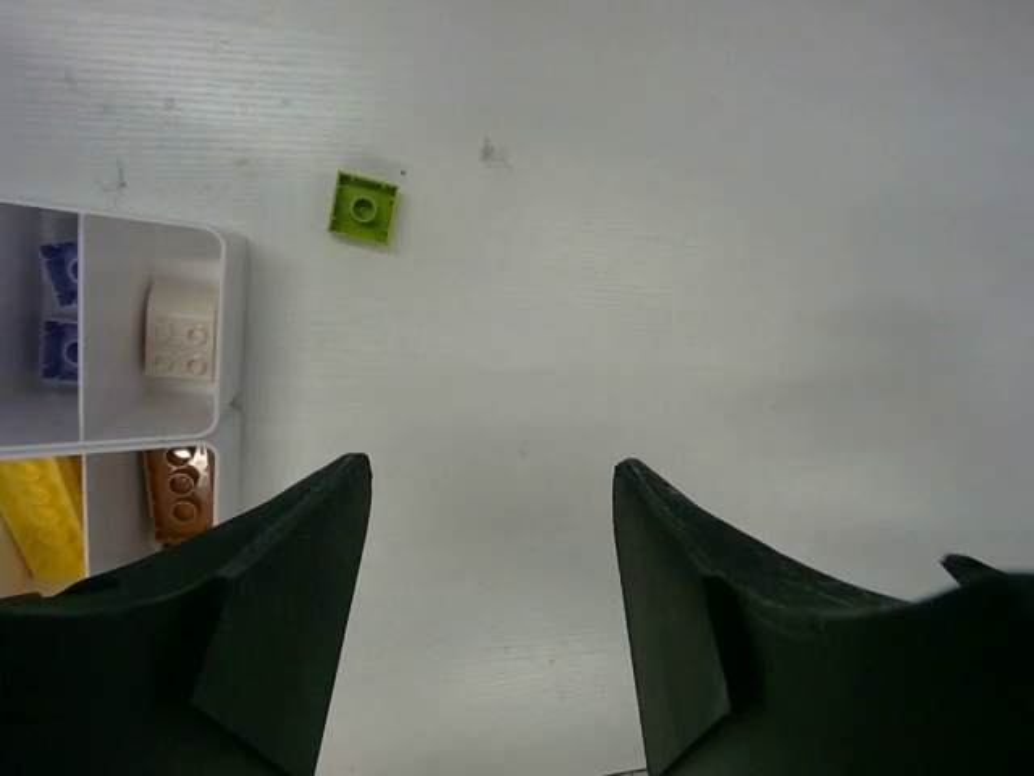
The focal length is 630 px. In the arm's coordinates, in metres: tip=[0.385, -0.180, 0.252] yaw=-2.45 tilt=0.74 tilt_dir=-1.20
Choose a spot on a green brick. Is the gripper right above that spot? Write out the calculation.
Green brick: pixel (364, 201)
Spot straight below the gripper: (390, 354)
Error right in the picture ≈ -0.013 m
Error up in the picture ≈ 0.083 m
Picture right, in the arm's axes = (cos(yaw), sin(yaw)) = (cos(-2.45), sin(-2.45)) = (-0.770, -0.638)
Picture up, in the arm's axes = (-sin(yaw), cos(yaw)) = (0.638, -0.770)
Move = error right × picture right + error up × picture up = -0.013 × (-0.770, -0.638) + 0.083 × (0.638, -0.770) = (0.063, -0.056) m
New position = tip + move = (0.385, -0.180) + (0.063, -0.056) = (0.448, -0.236) m
Length of the move = √(0.063² + (-0.056)²) = 0.084 m
Lined up (within 0.02 m)? 0.084 ≥ 0.02, so no
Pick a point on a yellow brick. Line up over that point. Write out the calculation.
Yellow brick: pixel (41, 493)
Spot straight below the gripper: (390, 354)
Error right in the picture ≈ -0.163 m
Error up in the picture ≈ -0.053 m
Picture right, in the arm's axes = (cos(yaw), sin(yaw)) = (cos(-2.45), sin(-2.45)) = (-0.770, -0.638)
Picture up, in the arm's axes = (-sin(yaw), cos(yaw)) = (0.638, -0.770)
Move = error right × picture right + error up × picture up = -0.163 × (-0.770, -0.638) + (-0.053) × (0.638, -0.770) = (0.092, 0.145) m
New position = tip + move = (0.385, -0.180) + (0.092, 0.145) = (0.477, -0.035) m
Length of the move = √(0.092² + 0.145²) = 0.172 m
Already lined up (within 0.02 m)? 0.172 ≥ 0.02, so no
